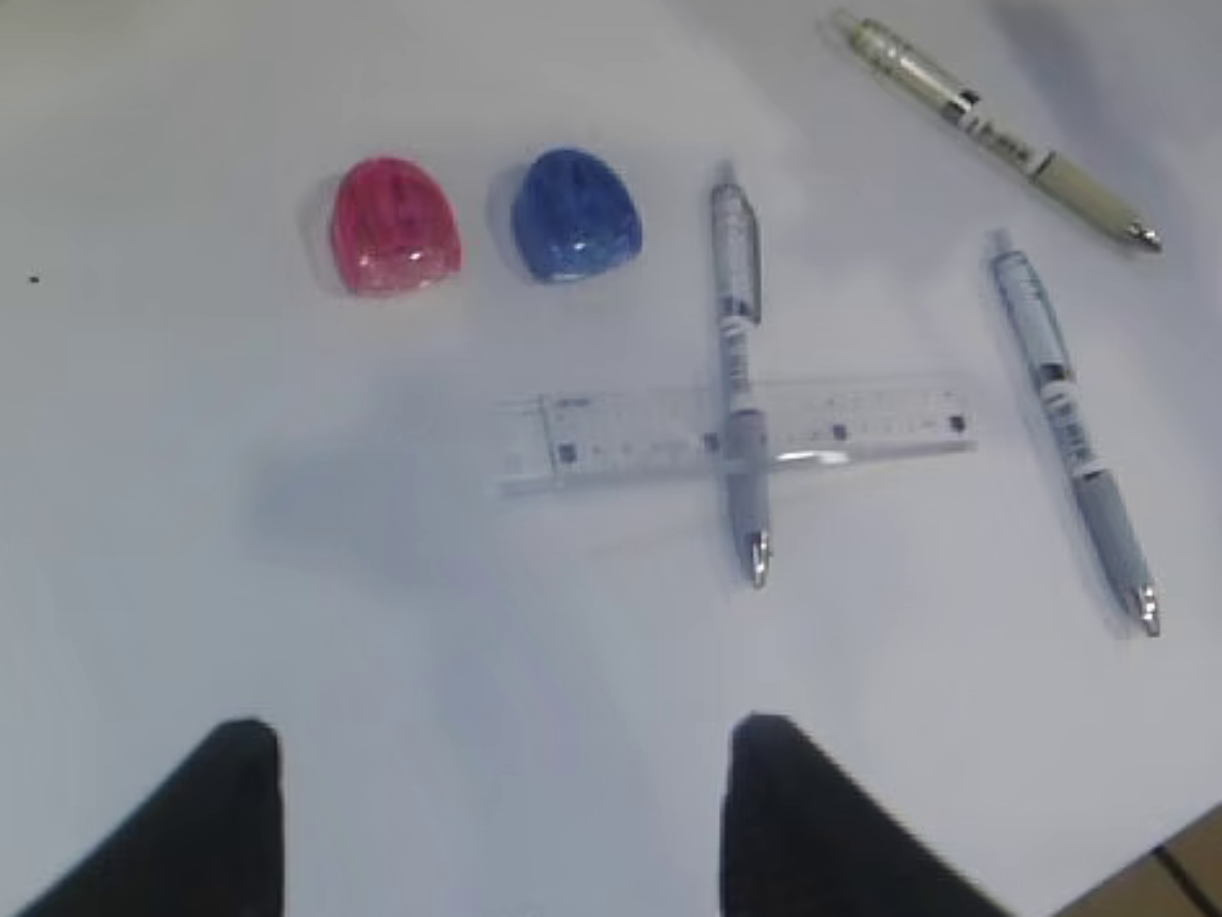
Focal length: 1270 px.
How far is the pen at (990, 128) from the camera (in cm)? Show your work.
True span ≈ 14.9 cm
Edge pixels: (832, 13), (1159, 251)
Span in pixels = √((1159 − 832)² + (251 − 13)²) = 404 px
Depth = focal length × true span ÷ span in pixels = 1270 × 14.9 ÷ 404 = 46.8 cm
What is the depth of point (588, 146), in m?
0.432
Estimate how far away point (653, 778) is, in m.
0.362
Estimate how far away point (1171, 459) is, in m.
0.448
